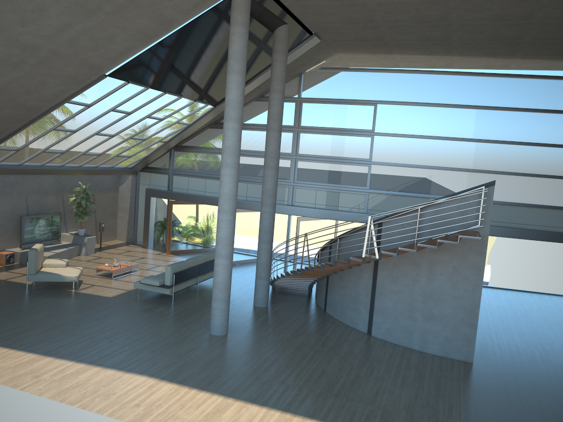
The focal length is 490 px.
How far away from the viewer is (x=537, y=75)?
13979 millimetres

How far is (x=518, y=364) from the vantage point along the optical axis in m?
9.80

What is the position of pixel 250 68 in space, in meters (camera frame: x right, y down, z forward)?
(-0.86, -3.91, 13.42)

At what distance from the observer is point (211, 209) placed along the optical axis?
61.3 ft

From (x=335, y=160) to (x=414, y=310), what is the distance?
653 cm

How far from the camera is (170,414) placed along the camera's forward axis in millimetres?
6908

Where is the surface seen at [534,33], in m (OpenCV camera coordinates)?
(5.91, -4.16, 11.40)

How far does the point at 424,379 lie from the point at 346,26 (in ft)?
27.4

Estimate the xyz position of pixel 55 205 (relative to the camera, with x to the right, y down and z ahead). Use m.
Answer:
(-7.67, -0.18, 16.54)

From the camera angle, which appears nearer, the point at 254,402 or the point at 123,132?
the point at 254,402

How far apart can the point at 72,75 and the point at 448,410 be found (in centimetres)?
944

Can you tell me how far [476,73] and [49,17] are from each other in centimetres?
1144

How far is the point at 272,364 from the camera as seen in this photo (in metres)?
8.88

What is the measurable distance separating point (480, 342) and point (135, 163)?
1294 cm

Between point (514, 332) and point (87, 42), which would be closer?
point (87, 42)

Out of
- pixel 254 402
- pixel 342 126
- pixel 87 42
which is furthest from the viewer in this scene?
pixel 342 126

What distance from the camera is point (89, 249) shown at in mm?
16651

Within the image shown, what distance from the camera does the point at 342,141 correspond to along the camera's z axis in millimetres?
15360

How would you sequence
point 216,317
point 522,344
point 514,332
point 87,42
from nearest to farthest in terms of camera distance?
point 87,42
point 216,317
point 522,344
point 514,332

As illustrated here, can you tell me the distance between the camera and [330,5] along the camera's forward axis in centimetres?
1056

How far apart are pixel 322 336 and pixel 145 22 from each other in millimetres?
7291

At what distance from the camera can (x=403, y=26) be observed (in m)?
11.7
